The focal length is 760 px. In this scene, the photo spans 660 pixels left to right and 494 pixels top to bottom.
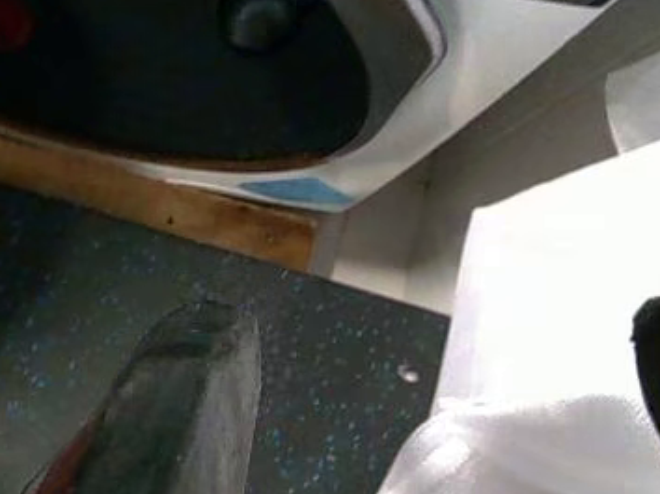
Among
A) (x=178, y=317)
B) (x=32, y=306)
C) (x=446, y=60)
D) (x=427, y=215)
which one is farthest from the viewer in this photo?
(x=427, y=215)

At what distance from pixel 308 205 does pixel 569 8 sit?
0.436m

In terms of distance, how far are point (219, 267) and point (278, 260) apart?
0.077 meters

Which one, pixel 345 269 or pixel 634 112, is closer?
pixel 634 112

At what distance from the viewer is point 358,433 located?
65.3 cm

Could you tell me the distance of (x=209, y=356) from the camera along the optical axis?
0.242 feet

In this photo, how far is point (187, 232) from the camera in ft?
2.282

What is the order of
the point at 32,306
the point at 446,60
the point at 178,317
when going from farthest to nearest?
the point at 32,306, the point at 446,60, the point at 178,317

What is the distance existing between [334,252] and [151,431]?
0.718m

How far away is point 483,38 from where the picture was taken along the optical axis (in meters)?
0.300

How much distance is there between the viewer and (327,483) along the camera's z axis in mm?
643

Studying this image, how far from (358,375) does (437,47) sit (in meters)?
0.437

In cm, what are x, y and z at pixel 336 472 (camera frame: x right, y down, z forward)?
(0.5, 19.2, 64.6)

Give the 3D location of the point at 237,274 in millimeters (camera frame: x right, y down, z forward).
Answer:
(-80, 24, 653)

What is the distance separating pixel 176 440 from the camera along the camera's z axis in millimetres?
64

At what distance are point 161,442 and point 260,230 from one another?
0.652 m

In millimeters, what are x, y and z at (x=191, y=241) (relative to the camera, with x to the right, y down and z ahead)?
(-119, -5, 649)

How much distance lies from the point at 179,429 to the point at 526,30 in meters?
0.265

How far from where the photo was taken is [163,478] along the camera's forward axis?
61mm

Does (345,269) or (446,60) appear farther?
(345,269)

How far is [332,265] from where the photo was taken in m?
0.781

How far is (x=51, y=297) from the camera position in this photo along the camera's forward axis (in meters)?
0.619

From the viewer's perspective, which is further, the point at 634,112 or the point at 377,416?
the point at 377,416
